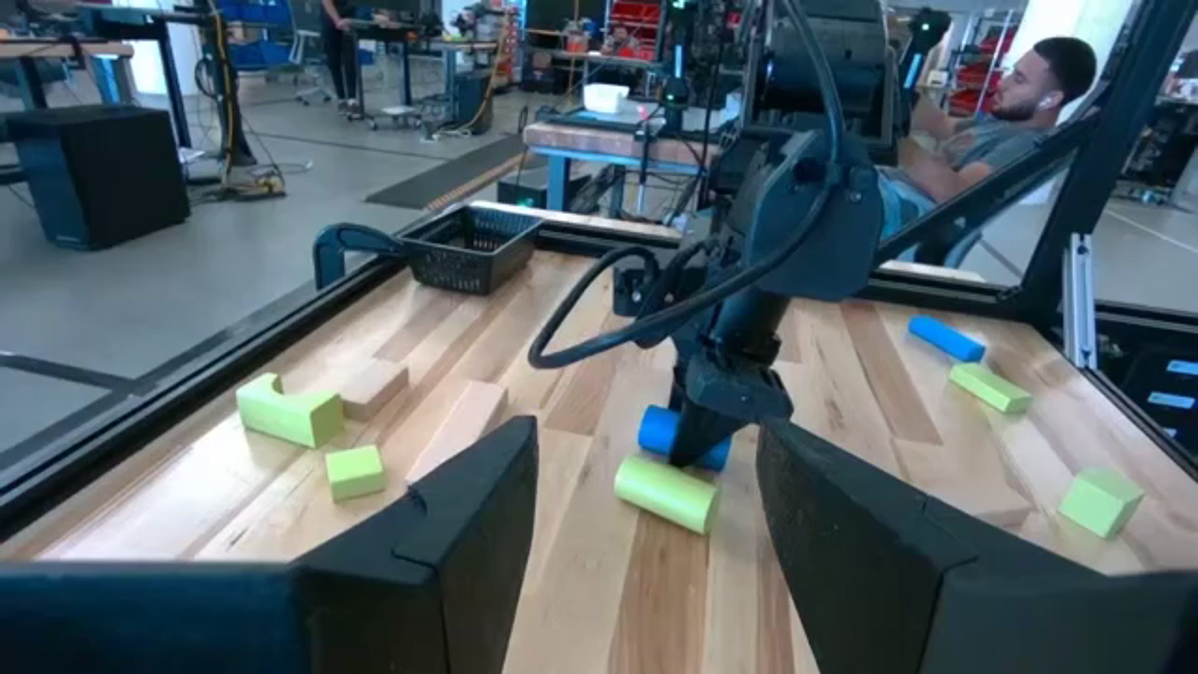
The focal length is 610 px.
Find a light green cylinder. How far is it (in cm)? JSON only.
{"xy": [656, 485], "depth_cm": 37.2}
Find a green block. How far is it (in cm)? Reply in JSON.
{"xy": [296, 418], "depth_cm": 39.7}
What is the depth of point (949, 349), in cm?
61.9
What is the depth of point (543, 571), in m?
0.333
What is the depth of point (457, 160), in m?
4.780
